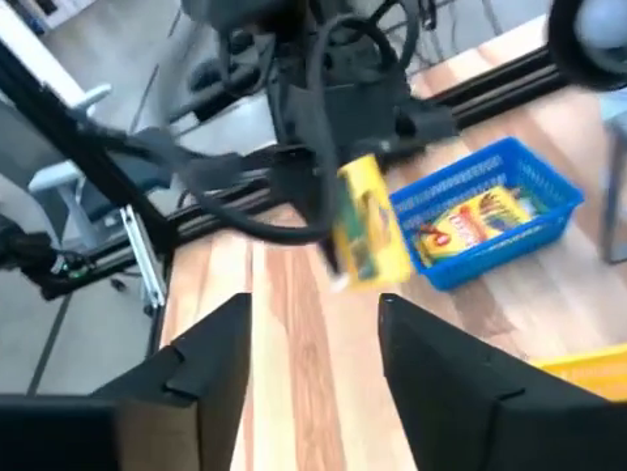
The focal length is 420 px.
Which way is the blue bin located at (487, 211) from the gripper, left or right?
right

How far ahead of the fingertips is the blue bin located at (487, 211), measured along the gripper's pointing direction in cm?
31.4

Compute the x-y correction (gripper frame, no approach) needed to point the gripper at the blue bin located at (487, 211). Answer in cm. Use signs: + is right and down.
[20.3, 6.8]

